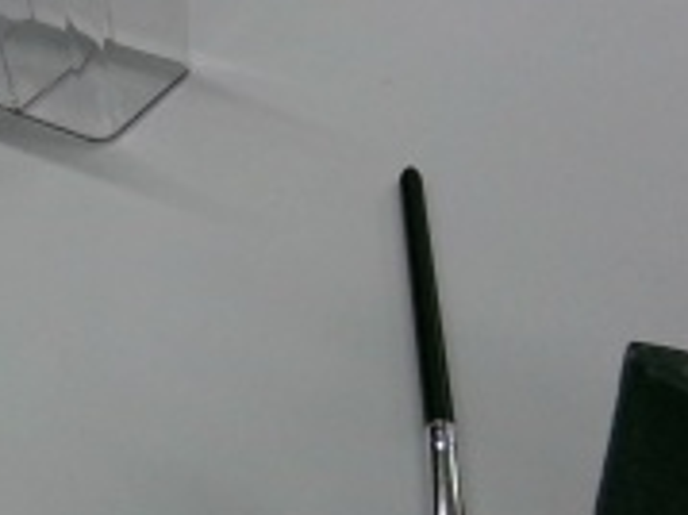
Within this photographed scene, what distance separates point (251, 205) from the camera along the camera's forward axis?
0.276 m

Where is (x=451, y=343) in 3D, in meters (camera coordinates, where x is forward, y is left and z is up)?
(0.240, -0.028, -0.024)

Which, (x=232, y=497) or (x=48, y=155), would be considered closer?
(x=232, y=497)

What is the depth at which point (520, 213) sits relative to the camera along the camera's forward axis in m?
0.281

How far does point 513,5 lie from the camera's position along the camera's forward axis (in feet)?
1.225

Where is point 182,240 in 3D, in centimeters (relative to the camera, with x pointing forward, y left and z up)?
(26.3, 5.1, 0.6)

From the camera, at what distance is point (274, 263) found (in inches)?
10.16

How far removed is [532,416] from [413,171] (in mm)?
94

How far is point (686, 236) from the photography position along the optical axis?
27.7 centimetres

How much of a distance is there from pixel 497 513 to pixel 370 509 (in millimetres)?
29

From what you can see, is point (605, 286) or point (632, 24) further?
point (632, 24)

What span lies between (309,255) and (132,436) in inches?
3.23

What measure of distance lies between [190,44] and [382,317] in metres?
0.163

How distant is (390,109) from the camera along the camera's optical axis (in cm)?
31.9

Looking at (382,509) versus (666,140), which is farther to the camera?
(666,140)

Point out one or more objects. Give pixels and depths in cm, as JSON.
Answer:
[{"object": "silver ferrule", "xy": [447, 493], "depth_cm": 20.3}]

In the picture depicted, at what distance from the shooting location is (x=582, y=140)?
0.309 meters

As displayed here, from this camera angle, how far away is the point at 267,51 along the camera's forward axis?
1.125ft
